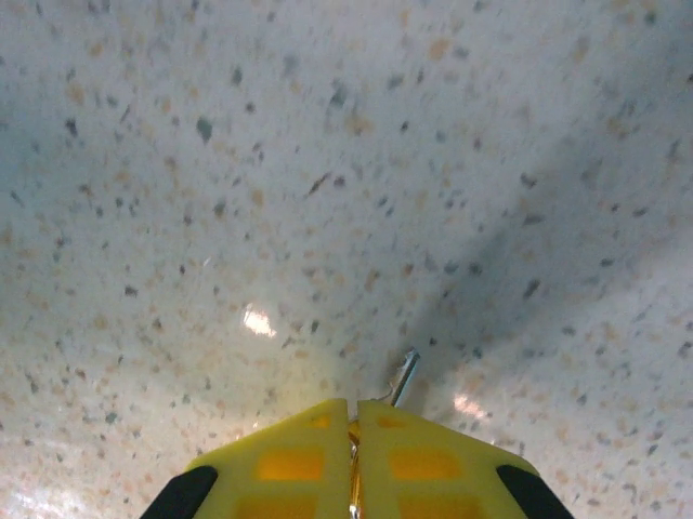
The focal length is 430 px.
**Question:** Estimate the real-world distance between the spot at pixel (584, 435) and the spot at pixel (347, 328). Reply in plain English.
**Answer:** Straight-line distance, the spot at pixel (584, 435) to the spot at pixel (347, 328): 59 mm.

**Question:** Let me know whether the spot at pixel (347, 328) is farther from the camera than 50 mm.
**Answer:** yes

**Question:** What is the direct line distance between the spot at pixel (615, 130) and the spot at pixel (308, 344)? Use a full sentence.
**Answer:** The segment joining the spot at pixel (615, 130) and the spot at pixel (308, 344) has a length of 74 mm.

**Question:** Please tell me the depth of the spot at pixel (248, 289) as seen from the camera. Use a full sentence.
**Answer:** The distance between the lens and the spot at pixel (248, 289) is 92 mm.

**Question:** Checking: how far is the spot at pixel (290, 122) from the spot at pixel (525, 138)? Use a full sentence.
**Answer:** The spot at pixel (525, 138) lies at a distance from the spot at pixel (290, 122) of about 45 mm.

